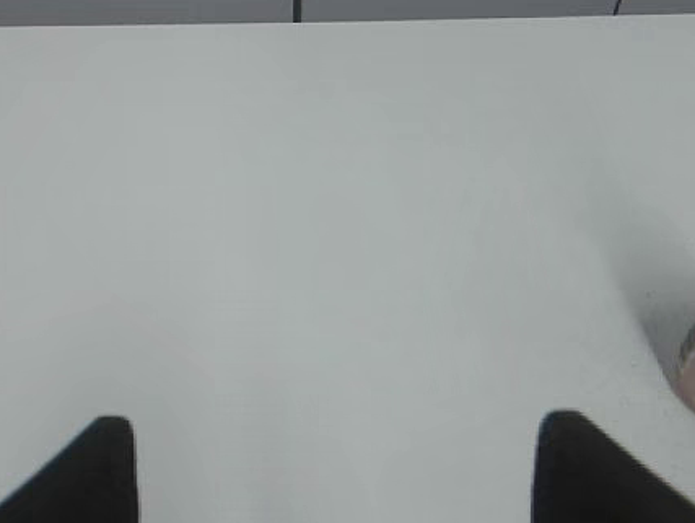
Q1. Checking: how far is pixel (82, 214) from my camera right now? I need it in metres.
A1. 0.482 metres or so.

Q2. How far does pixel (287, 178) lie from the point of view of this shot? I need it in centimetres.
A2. Roughly 51.8 centimetres.

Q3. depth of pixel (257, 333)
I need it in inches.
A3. That's 16.9 inches.

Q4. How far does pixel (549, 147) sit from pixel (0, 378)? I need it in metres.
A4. 0.375 metres

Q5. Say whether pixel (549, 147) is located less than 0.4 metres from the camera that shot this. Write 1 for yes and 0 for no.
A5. 0

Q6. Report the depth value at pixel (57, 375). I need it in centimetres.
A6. Close to 40.3 centimetres.

